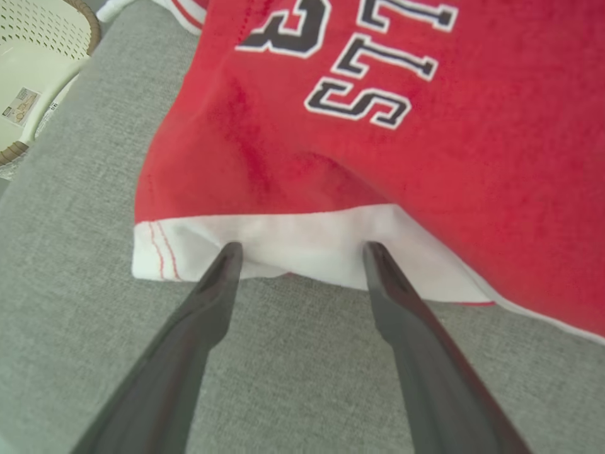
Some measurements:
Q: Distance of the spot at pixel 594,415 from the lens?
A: 11.3 cm
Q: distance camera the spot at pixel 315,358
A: 10.8 cm
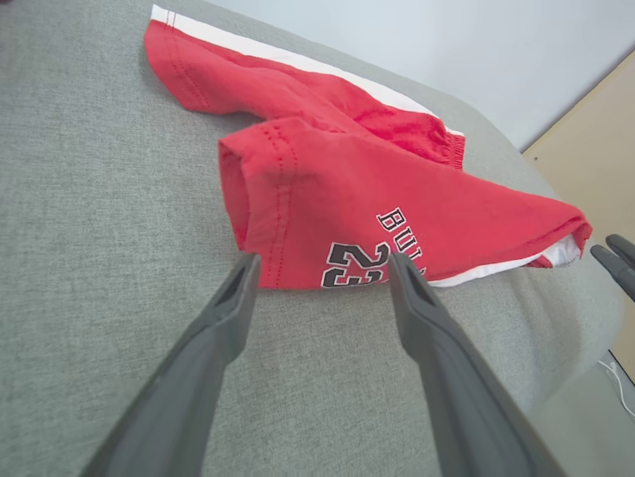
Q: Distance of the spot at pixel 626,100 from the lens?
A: 84.1 cm
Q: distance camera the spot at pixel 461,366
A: 6.5 cm
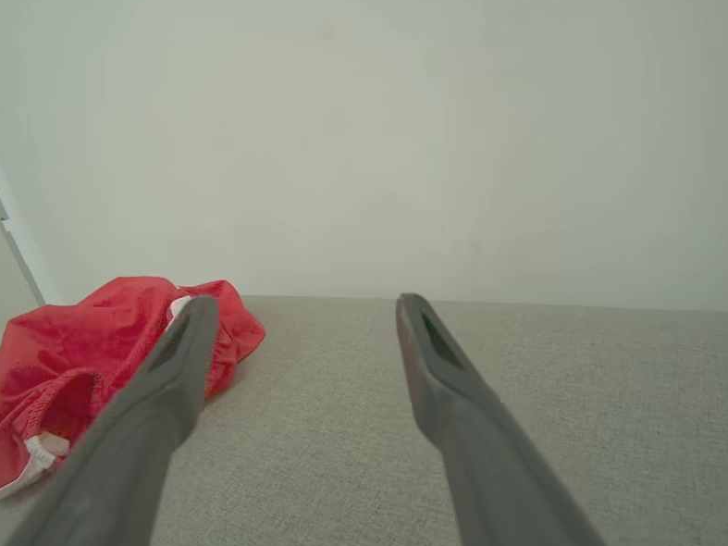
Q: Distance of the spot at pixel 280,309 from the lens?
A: 50.2 cm
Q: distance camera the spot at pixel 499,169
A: 49.1 cm
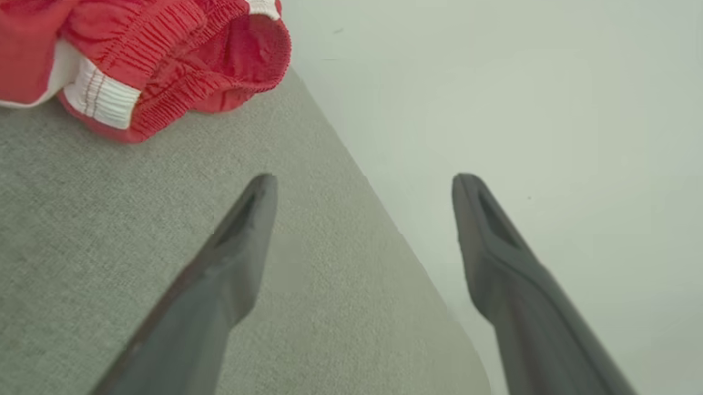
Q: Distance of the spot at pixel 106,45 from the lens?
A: 16.4 cm
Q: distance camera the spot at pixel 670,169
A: 66.9 cm
